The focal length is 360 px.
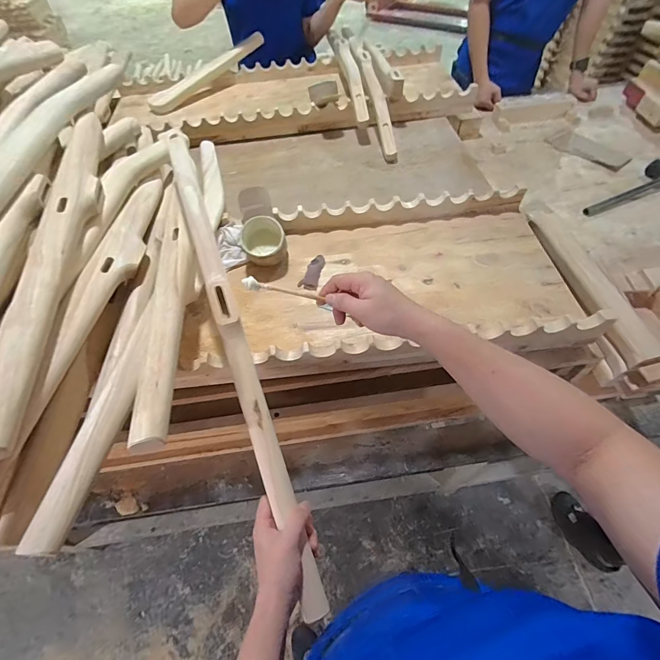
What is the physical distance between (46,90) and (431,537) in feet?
4.973

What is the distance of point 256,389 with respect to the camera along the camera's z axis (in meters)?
0.477

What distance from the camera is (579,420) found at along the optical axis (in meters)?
0.326

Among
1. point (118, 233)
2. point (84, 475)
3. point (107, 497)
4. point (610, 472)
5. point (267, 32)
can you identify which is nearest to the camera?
point (610, 472)

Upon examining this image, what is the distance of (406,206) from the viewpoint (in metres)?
0.724

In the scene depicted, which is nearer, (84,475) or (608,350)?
(84,475)

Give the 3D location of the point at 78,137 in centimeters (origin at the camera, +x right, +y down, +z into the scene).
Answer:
(-41.5, -32.0, 59.9)

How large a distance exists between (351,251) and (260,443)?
15.88 inches

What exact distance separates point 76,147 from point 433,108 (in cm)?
86.7

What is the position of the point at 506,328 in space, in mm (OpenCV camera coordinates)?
(259, -2, 523)

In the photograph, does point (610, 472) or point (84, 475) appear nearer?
point (610, 472)

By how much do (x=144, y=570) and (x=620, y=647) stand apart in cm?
144.5

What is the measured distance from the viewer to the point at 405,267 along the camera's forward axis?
67.2 centimetres

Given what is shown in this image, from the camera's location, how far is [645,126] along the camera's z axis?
117.4 centimetres

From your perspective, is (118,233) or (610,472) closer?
(610,472)

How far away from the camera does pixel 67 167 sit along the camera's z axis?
566 millimetres

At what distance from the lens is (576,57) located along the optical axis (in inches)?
48.31

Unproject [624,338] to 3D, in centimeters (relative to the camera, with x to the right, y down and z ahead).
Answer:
(46.8, 1.4, 56.3)

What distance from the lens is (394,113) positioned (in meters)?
0.978

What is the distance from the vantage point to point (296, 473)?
0.652 meters

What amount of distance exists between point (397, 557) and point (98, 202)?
50.56 inches

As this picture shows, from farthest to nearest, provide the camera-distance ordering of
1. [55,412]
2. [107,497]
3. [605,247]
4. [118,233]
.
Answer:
[605,247] > [107,497] > [118,233] > [55,412]

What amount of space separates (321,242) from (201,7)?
92.3cm
